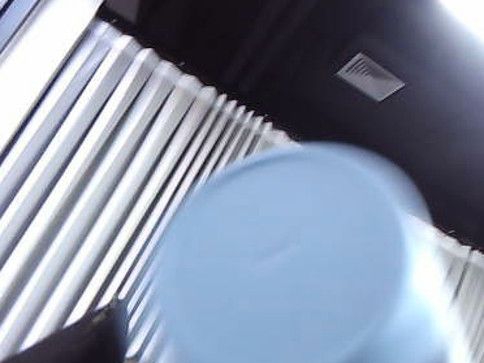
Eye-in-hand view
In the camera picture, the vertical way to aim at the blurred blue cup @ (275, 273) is up.
